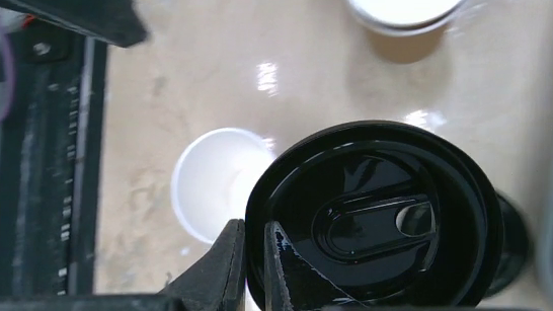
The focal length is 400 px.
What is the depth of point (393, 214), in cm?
14.4
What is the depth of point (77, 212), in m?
0.45
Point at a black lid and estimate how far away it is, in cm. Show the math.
Location: (388, 210)
Endpoints: (246, 216), (500, 212)
Size in pixels = √((500 − 246)² + (216 − 212)²) = 254 px
Real size ≈ 8.5 cm
Distance = focal length × real size / size in pixels = 400 × 8.5 / 254 = 13.4 cm
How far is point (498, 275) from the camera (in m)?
0.28
